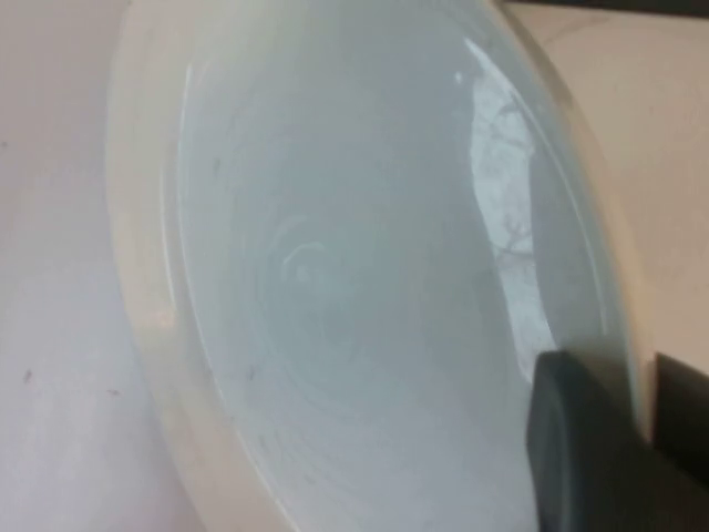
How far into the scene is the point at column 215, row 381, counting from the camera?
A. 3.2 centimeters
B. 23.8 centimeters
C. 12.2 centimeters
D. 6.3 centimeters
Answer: B
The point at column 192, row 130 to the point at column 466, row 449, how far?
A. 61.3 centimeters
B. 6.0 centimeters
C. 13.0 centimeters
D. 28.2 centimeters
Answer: C
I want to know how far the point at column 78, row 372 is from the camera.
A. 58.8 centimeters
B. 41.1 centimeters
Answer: B
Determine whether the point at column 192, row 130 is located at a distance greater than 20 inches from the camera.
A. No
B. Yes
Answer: A
